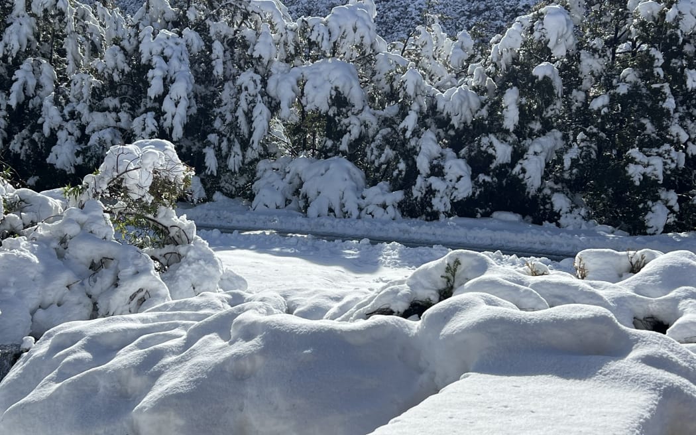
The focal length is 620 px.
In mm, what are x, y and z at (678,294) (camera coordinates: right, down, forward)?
(2402, 561, 4504)

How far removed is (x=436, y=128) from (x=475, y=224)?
3203 mm

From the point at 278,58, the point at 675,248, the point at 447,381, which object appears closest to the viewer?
the point at 447,381

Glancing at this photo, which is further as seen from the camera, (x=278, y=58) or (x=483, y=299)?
(x=278, y=58)

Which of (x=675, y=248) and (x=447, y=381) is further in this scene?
(x=675, y=248)

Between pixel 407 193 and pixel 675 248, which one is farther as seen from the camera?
pixel 407 193

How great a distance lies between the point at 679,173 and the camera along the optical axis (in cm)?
1475

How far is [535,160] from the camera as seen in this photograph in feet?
49.3

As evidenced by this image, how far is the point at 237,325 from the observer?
383 cm

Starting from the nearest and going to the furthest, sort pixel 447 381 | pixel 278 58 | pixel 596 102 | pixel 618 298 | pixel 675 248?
1. pixel 447 381
2. pixel 618 298
3. pixel 675 248
4. pixel 596 102
5. pixel 278 58

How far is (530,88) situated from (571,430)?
1409cm

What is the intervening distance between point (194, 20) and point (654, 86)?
43.1ft

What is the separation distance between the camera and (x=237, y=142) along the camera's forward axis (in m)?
17.2

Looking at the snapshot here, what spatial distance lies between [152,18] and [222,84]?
10.5 ft

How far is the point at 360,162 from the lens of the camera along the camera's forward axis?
57.5 feet

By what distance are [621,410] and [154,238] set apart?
5799 mm

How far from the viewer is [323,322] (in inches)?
146

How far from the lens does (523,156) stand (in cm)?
1552

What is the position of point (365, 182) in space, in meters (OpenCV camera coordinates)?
(0.47, -0.94, 16.48)

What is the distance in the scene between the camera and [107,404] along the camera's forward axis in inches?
142

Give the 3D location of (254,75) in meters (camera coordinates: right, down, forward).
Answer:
(-2.57, -3.90, 17.08)

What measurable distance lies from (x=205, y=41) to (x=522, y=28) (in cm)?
941

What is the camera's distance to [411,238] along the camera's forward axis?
13.7 metres
